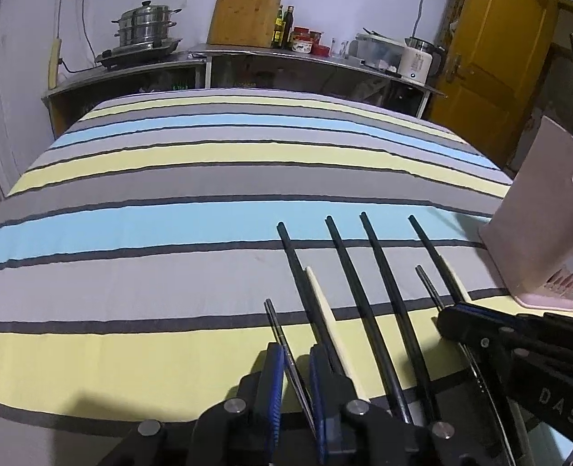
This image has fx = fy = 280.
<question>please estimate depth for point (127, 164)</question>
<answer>235 mm.</answer>
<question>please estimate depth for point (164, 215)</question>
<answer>185 mm.</answer>
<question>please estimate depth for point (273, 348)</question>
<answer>109 mm.</answer>
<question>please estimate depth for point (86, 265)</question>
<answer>143 mm.</answer>
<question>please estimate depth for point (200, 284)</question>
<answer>146 mm.</answer>
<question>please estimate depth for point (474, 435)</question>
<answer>92 mm.</answer>
